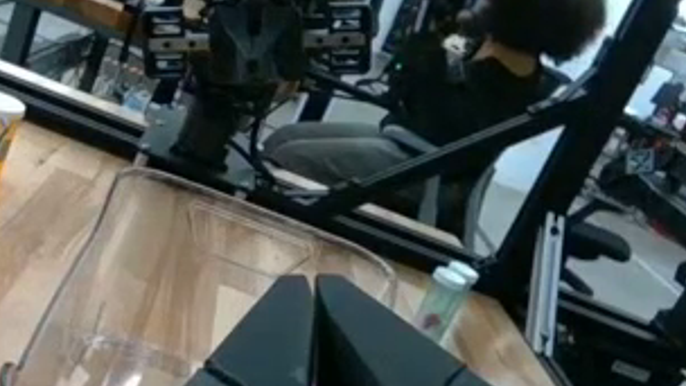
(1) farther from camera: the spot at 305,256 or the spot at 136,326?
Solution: Given the spot at 305,256 and the spot at 136,326, the farther one from the lens is the spot at 305,256.
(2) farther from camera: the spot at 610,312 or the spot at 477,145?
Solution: Given the spot at 610,312 and the spot at 477,145, the farther one from the lens is the spot at 610,312.
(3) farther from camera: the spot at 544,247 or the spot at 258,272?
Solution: Given the spot at 544,247 and the spot at 258,272, the farther one from the lens is the spot at 544,247.
